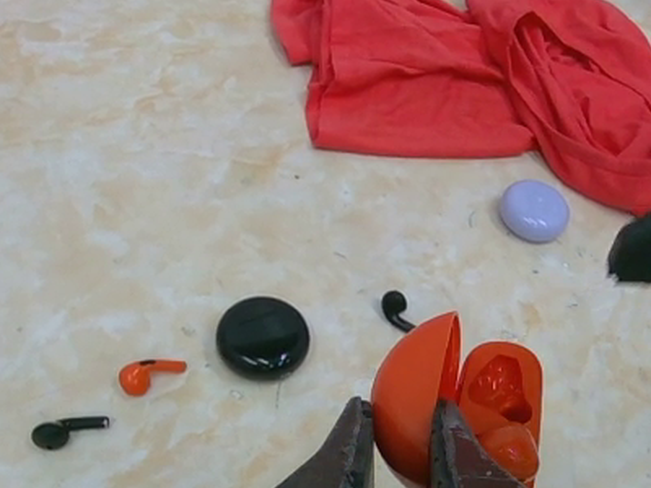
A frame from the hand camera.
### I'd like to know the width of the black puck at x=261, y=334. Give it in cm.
Approximately 4.7 centimetres.

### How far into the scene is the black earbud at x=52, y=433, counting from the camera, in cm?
Approximately 29.0 centimetres.

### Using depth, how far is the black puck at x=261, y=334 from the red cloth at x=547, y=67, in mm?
Approximately 331 millimetres.

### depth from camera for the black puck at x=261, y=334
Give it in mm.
Approximately 332 millimetres.

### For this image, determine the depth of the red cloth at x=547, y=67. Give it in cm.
Approximately 50.2 centimetres.

